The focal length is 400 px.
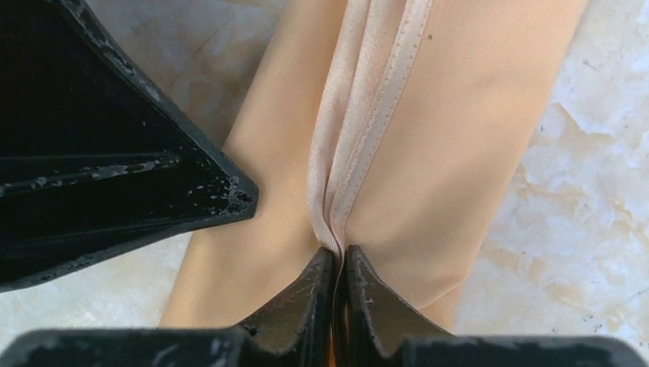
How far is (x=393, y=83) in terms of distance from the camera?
130 mm

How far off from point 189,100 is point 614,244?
178mm

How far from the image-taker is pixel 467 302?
16.1 centimetres

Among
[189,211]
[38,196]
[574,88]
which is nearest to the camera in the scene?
[38,196]

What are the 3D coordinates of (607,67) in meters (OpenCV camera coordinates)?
(0.107, -0.044, 0.143)

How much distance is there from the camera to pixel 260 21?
14.1 cm

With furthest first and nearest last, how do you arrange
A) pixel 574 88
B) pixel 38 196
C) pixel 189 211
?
pixel 574 88 → pixel 189 211 → pixel 38 196

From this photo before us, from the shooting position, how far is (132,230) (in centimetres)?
11.4

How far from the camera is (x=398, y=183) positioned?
0.138m

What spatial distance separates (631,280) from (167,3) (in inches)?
8.37

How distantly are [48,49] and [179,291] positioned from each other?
0.311 feet

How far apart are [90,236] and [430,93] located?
0.109 metres

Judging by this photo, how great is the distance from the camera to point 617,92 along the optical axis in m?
0.145

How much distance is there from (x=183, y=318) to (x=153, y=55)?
9.6 cm

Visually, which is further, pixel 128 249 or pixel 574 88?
pixel 574 88

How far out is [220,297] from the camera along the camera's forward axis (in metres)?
0.151

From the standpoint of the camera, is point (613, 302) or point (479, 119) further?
point (613, 302)

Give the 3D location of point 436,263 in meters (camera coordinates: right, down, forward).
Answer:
(0.042, 0.030, 0.145)

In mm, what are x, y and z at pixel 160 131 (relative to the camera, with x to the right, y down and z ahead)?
(-43, -14, 109)

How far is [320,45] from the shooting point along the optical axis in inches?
5.32

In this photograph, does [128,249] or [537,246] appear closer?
[128,249]

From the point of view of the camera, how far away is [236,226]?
147 millimetres

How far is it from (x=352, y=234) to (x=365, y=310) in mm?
56
